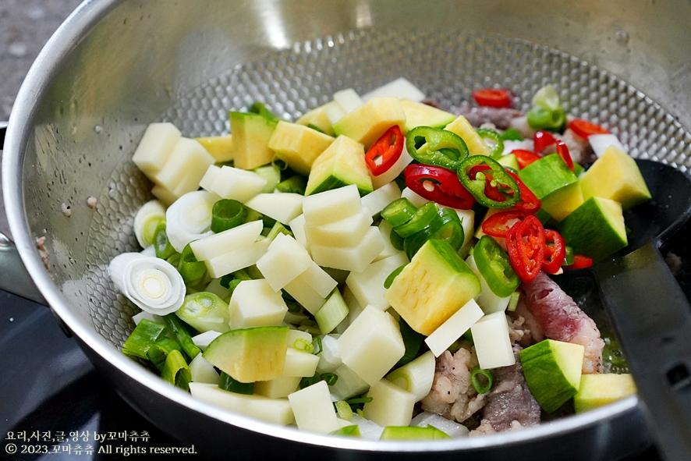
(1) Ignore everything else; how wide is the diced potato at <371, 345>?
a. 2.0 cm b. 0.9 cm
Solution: a. 2.0 cm
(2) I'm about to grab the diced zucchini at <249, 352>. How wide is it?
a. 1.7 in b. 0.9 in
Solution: b. 0.9 in
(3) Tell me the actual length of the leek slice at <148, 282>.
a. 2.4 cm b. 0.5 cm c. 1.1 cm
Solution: a. 2.4 cm
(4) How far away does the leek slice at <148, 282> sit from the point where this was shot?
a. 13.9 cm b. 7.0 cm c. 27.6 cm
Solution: c. 27.6 cm
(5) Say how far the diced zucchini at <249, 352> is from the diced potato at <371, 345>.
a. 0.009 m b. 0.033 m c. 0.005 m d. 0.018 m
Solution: b. 0.033 m
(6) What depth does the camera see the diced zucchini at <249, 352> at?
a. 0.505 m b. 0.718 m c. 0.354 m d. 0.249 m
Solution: d. 0.249 m
